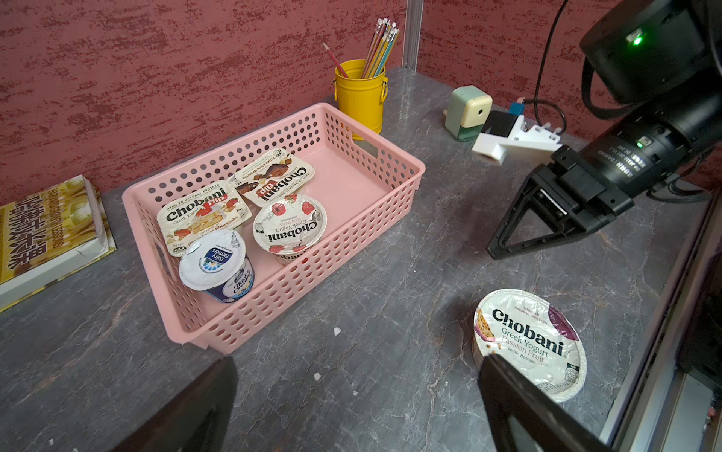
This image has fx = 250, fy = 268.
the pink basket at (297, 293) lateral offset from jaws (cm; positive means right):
-7.4
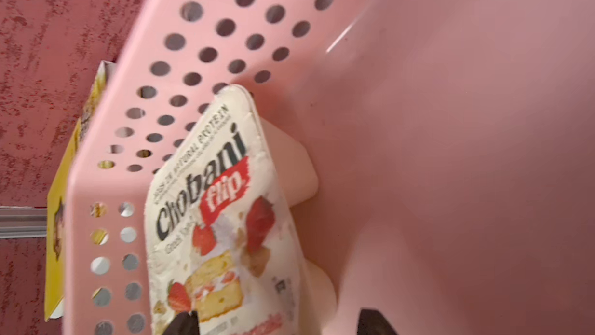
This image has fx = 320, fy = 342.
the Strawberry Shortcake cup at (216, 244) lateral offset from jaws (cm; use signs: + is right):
-2.4
